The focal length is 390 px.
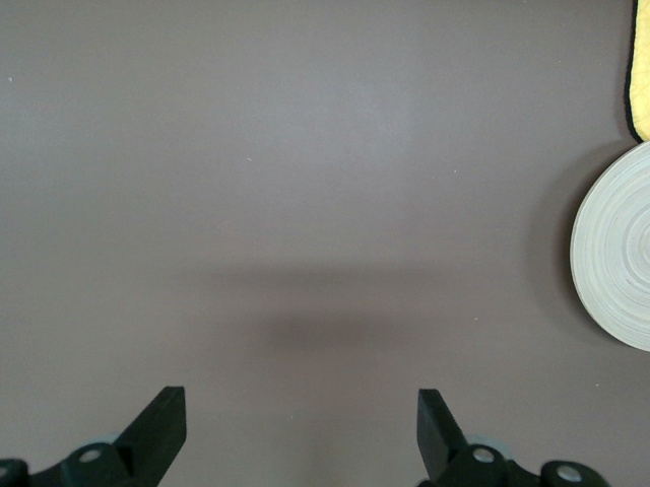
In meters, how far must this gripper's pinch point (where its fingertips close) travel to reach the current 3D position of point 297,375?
0.441

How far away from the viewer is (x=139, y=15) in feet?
1.681

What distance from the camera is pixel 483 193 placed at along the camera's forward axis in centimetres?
53.6

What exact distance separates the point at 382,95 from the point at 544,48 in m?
0.217

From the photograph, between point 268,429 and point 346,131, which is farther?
point 268,429

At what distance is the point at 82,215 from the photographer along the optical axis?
0.556 metres

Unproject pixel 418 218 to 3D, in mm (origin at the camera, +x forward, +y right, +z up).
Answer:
(543, 125, 41)

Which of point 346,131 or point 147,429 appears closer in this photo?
point 147,429

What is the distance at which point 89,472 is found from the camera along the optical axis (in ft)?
0.318

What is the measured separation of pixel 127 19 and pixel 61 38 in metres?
0.093

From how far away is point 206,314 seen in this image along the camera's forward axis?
0.574 metres

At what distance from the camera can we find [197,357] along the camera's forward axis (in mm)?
585

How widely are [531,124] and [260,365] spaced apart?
0.508 meters

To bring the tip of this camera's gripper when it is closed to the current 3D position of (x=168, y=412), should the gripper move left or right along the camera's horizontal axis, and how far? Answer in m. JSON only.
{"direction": "left", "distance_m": 0.045}

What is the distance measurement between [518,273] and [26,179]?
2.317 ft

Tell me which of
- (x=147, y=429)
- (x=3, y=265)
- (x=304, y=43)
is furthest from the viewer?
(x=3, y=265)

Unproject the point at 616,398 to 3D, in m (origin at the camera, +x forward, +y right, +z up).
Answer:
(0.578, 0.428, -0.223)

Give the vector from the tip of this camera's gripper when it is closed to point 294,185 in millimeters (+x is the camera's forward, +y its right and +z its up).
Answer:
(376, -36, 148)

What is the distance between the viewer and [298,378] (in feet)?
1.922

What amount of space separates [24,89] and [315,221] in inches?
17.06

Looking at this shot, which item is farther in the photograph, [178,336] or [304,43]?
[178,336]

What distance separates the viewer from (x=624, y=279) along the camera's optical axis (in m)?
0.531

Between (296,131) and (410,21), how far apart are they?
204mm

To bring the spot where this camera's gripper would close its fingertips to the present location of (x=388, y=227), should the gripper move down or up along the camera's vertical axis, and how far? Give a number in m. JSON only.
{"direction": "up", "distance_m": 0.090}

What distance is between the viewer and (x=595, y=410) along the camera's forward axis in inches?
22.93

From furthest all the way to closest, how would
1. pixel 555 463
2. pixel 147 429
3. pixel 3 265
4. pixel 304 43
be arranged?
pixel 3 265 > pixel 304 43 > pixel 147 429 > pixel 555 463

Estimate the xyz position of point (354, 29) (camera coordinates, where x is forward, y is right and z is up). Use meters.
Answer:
(0.508, 0.035, 0.284)
